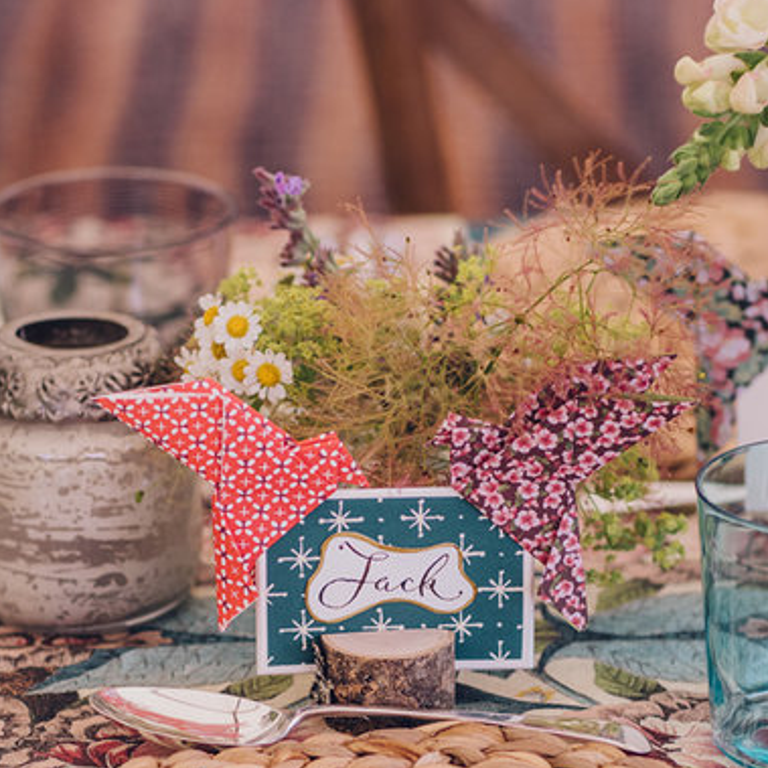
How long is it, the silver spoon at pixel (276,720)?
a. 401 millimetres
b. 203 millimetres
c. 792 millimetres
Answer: b.
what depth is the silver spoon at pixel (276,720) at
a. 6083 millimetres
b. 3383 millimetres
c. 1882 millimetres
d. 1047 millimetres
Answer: d.
